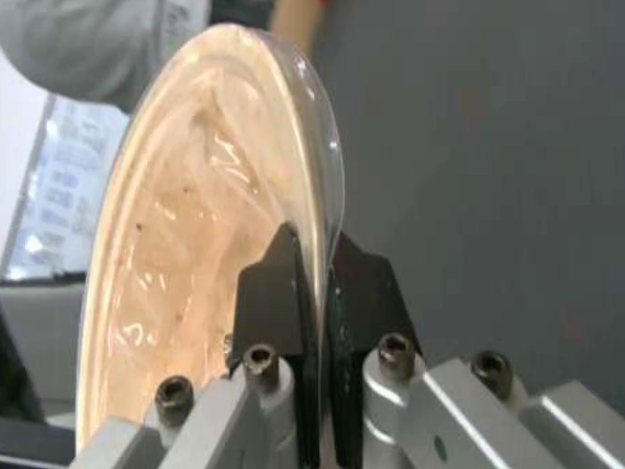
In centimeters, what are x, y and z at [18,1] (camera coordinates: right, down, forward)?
(-75.3, -44.9, 107.5)

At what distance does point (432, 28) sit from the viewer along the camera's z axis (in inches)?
13.59

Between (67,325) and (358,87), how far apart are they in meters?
1.476

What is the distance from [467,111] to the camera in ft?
0.946

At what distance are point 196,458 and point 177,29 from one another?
1.264 metres

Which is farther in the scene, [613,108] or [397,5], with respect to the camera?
[397,5]

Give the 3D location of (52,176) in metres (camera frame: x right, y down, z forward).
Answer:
(-1.742, -0.290, 2.865)

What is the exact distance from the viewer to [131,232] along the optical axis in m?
0.178

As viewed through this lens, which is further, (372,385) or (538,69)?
(538,69)

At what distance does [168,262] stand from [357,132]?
302mm

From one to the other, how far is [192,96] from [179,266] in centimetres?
5.2

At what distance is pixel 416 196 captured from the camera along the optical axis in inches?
13.01

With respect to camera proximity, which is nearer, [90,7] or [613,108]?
[613,108]

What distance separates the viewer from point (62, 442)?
0.708 m

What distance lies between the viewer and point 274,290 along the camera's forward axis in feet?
0.358

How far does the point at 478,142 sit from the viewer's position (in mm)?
274

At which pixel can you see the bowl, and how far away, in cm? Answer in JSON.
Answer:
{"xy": [196, 194], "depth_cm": 17.1}

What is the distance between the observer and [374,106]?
42.3 cm
